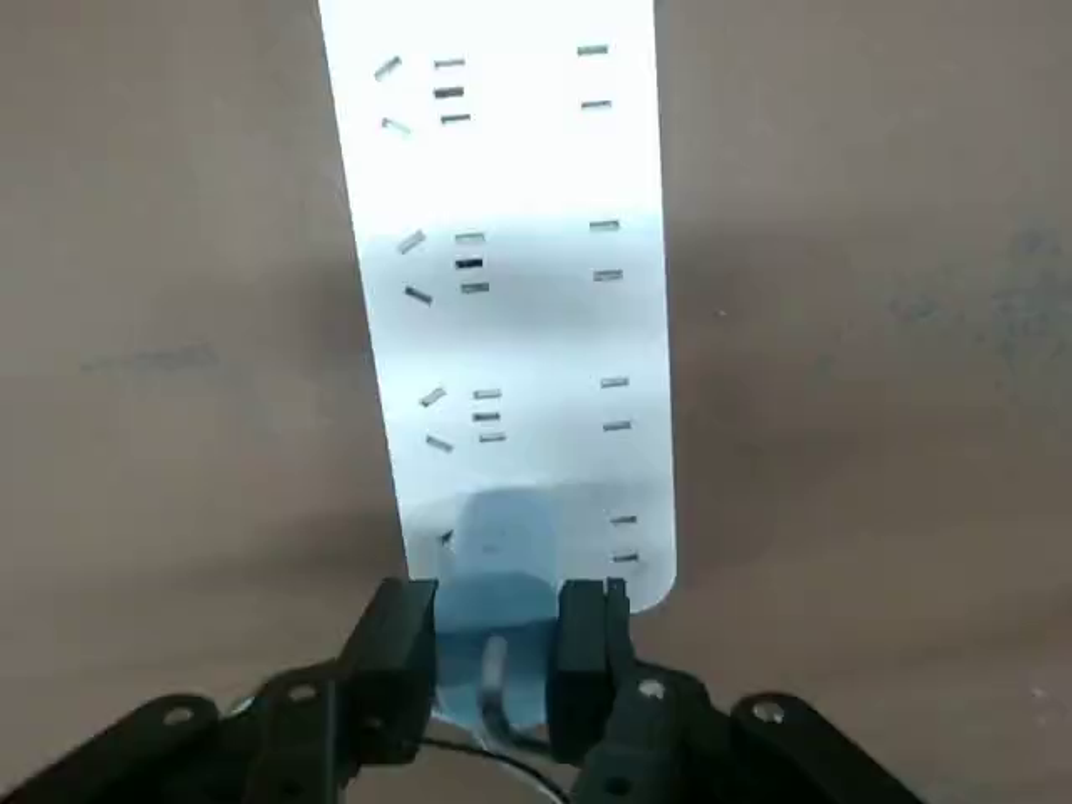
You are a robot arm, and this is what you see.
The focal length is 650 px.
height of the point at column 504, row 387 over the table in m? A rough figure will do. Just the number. 0.02
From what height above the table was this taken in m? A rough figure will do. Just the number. 0.20
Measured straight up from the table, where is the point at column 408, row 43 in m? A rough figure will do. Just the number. 0.02
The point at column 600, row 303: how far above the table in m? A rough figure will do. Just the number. 0.02
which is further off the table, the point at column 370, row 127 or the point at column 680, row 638 point at column 370, row 127
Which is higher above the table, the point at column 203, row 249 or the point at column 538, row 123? point at column 538, row 123
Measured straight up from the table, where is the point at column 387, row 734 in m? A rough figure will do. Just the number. 0.11
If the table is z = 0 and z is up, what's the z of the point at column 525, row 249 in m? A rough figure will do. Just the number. 0.02
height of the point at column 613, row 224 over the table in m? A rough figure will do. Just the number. 0.02
